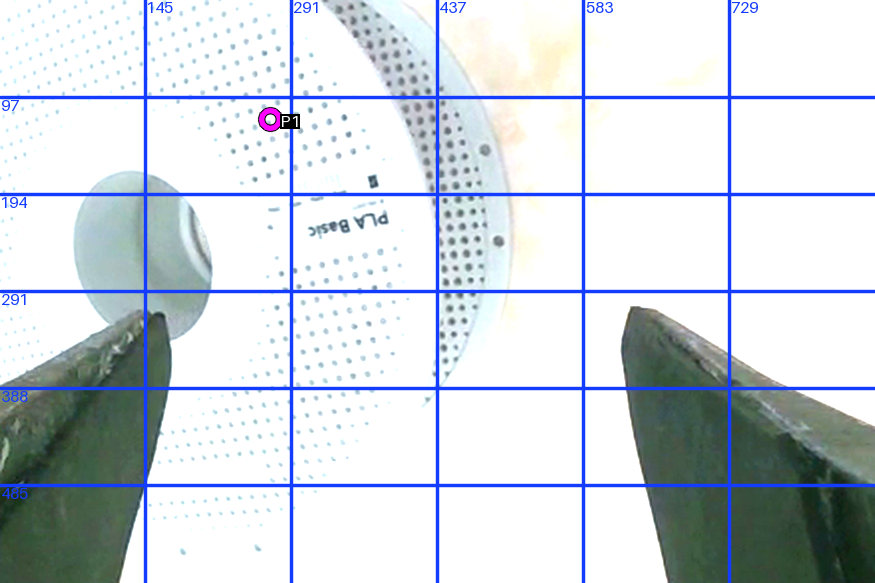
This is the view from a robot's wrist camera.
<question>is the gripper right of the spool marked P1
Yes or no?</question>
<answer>Yes.</answer>
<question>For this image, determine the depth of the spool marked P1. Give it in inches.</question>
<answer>About 9.4 inches.</answer>
